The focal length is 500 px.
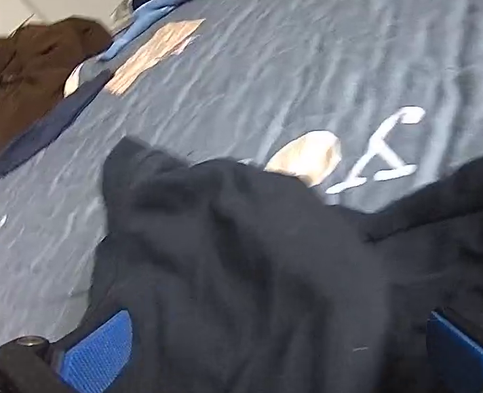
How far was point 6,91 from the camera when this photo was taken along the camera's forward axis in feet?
3.912

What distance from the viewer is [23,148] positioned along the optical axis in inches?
34.02

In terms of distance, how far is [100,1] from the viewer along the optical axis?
2.040 metres

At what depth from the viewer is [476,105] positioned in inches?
10.68

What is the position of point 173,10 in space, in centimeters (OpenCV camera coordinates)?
(-14.8, -39.1, 102.0)

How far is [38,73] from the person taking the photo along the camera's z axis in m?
1.170

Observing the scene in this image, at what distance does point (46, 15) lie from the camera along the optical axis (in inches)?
86.43

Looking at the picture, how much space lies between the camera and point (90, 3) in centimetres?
206.2

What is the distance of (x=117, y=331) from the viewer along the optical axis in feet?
0.387

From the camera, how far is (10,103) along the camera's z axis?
1.158 m
